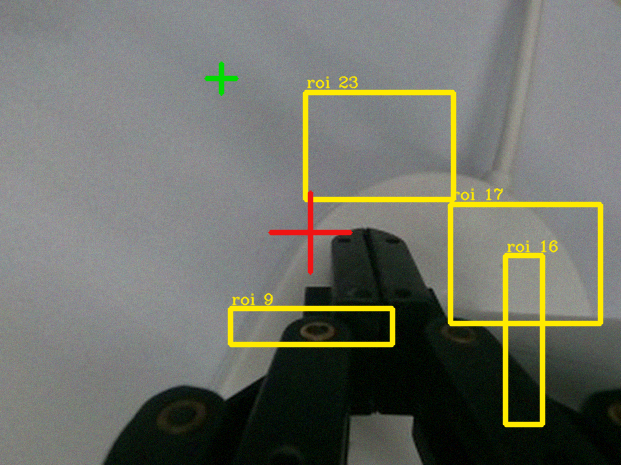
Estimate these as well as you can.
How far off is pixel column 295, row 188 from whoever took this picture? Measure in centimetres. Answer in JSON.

{"value_cm": 14.2}

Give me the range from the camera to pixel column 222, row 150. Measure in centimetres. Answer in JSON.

{"value_cm": 13.9}

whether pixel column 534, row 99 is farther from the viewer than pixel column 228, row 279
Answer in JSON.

{"value": true}

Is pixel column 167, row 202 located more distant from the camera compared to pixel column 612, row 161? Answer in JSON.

{"value": false}

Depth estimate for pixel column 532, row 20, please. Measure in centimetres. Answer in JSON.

{"value_cm": 17.0}

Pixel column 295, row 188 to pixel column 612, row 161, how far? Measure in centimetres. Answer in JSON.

{"value_cm": 13.5}

